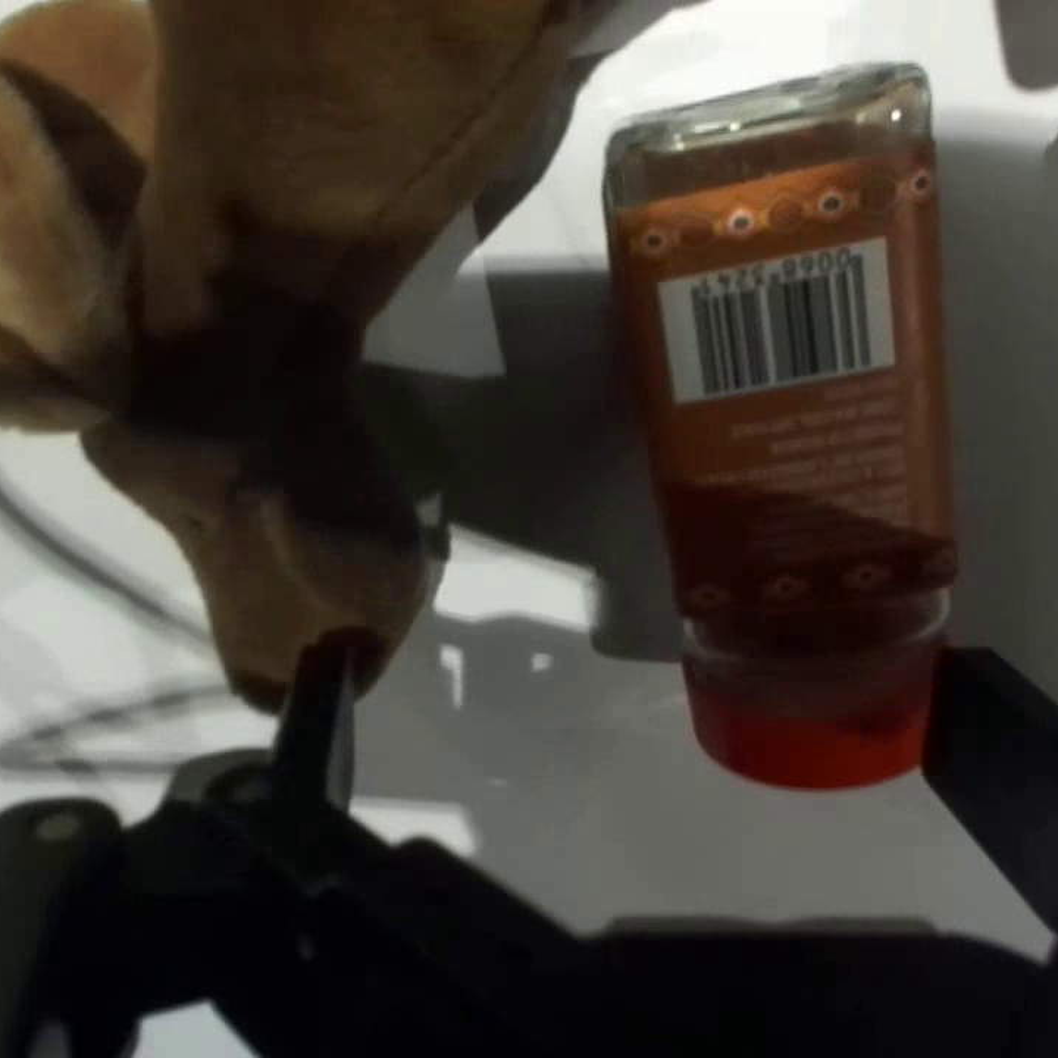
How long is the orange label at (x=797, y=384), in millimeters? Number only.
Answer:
62
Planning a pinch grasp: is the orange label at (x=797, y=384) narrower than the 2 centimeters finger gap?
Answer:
nope
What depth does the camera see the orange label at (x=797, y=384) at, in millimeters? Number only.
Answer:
151
